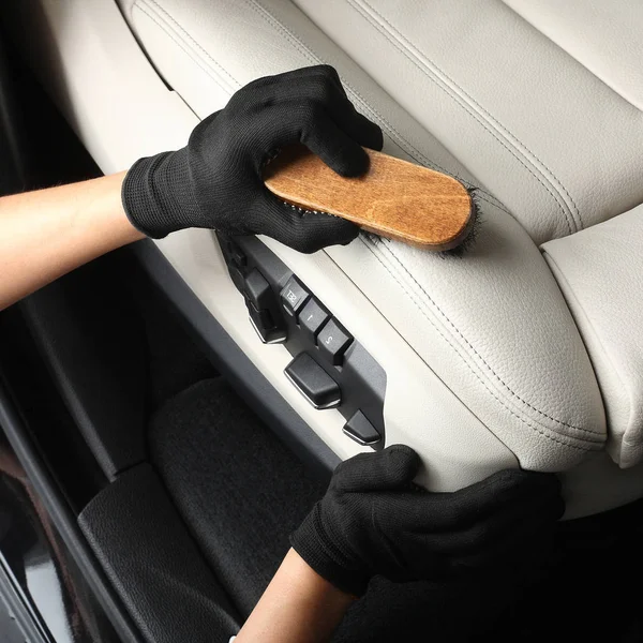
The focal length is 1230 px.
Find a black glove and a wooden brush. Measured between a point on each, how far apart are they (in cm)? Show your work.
Black glove: pixel (425, 524), depth ≈ 89.1 cm
Wooden brush: pixel (377, 197), depth ≈ 83.6 cm
Difference across the image ≈ 23.5 cm
Depth difference = 89.1 - 83.6 = 5.5 cm
Straight-line distance = sqrt(difference across the image^2 + depth difference^2) = sqrt(23.5^2 + 5.5^2) = 24.1 cm
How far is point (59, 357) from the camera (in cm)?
111.2
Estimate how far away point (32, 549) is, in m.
0.987
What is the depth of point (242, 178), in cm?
85.0
